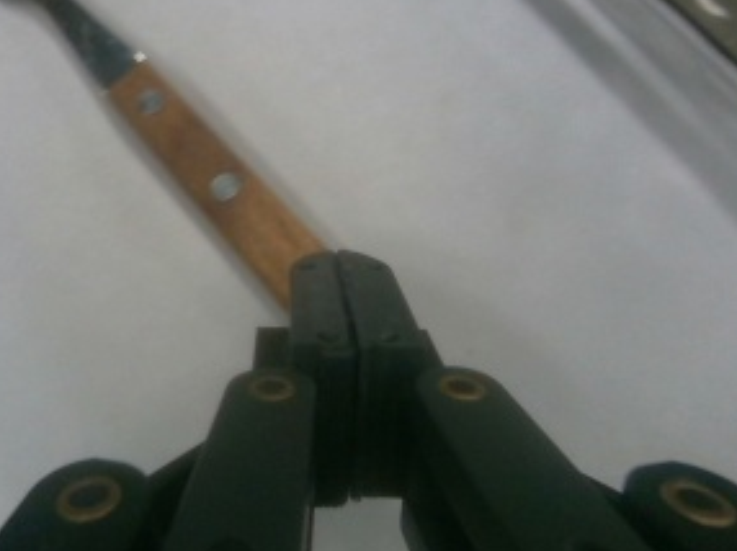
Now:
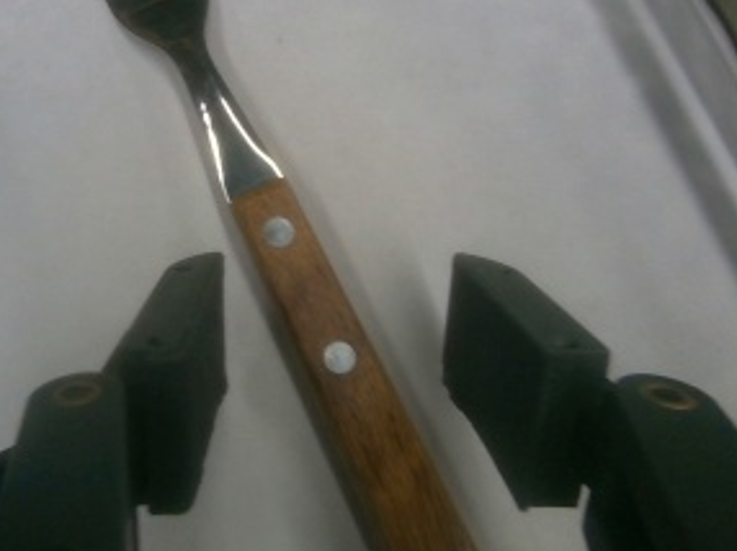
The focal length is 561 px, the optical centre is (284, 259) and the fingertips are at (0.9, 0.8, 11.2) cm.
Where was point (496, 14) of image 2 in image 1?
out of view
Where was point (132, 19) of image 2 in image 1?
out of view
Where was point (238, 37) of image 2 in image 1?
out of view
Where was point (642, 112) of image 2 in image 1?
out of view
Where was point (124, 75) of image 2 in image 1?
[1, 32]
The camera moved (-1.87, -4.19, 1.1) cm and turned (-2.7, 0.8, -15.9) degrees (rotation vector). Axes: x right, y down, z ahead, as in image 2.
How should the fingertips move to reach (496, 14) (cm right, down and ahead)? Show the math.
In image 1: out of view, so can't triangulate
Depth by eye ≈ 13.1 cm
Right of the camera = (x − centre x) × depth ÷ focal length = (496 − 284) × 13.1 ÷ 561 = 5.0 cm
Down from the camera = (y − centre y) × depth ÷ focal length = (14 − 259) × 13.1 ÷ 561 = -5.7 cm
From the fingertips = (right, down, depth) − fingertips = (5.0, -5.7, 13.1) − (0.9, 0.8, 11.2) = (4.1, -6.5, 1.9) cm
Between the fingers? no
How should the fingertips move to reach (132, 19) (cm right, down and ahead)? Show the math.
In image 1: out of view, so can't triangulate
Depth by eye ≈ 13.2 cm
Right of the camera = (x − centre x) × depth ÷ focal length = (132 − 284) × 13.2 ÷ 561 = -3.6 cm
Down from the camera = (y − centre y) × depth ÷ focal length = (19 − 259) × 13.2 ÷ 561 = -5.6 cm
From the fingertips = (right, down, depth) − fingertips = (-3.6, -5.6, 13.2) − (0.9, 0.8, 11.2) = (-4.5, -6.4, 2.0) cm
Between the fingers? no
